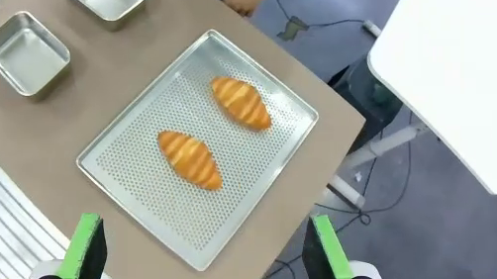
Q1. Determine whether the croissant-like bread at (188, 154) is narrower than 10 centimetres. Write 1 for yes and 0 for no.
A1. 1

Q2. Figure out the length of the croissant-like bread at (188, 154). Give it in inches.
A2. I'd say 4.9 inches.

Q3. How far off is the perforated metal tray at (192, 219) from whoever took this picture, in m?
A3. Estimated at 0.635 metres.

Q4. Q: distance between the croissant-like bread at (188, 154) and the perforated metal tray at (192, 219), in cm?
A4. Around 12.0 centimetres, point to point.

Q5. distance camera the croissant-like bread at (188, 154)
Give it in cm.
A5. Maybe 62.8 centimetres.

